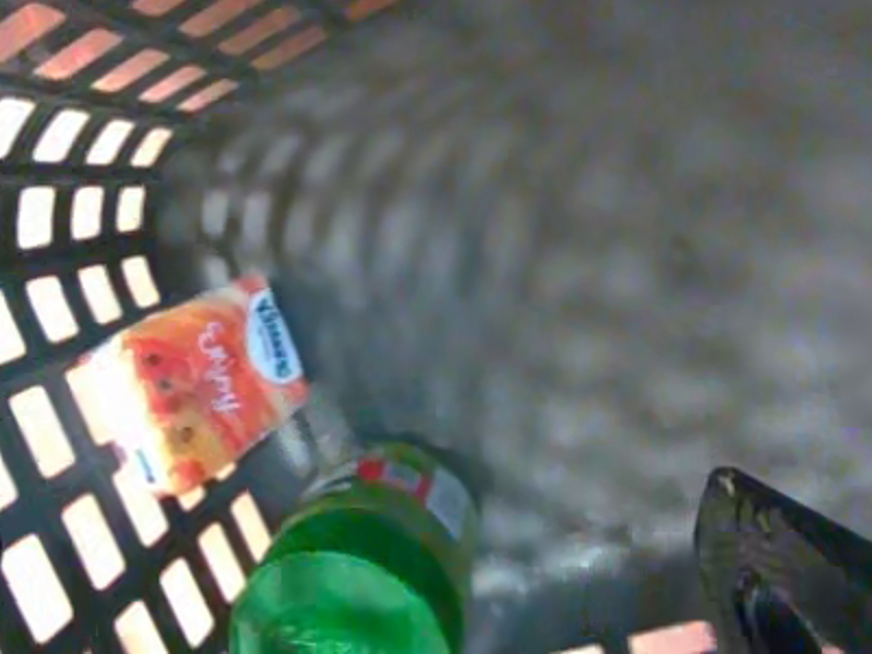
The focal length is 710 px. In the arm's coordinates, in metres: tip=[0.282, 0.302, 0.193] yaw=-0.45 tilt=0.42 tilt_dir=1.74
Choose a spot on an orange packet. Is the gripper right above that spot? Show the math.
Orange packet: pixel (192, 378)
Going straight down, the gripper lands at: (468, 305)
Error right in the image: about -0.081 m
Error up in the image: about -0.019 m
Image right, in the arm's axes = (cos(yaw), sin(yaw)) = (cos(-0.45), sin(-0.45)) = (0.900, -0.435)
Image up, in the arm's axes = (-sin(yaw), cos(yaw)) = (0.435, 0.900)
Move = error right * image right + error up * image up = -0.081 * (0.900, -0.435) + (-0.019) * (0.435, 0.900) = (-0.081, 0.018) m
Goal = tip + move = (0.282, 0.302) + (-0.081, 0.018) = (0.201, 0.320) m
Length of the move = sqrt((-0.081)^2 + 0.018^2) = 0.083 m
Lined up (within 0.02 m)? 0.083 >= 0.02, so no
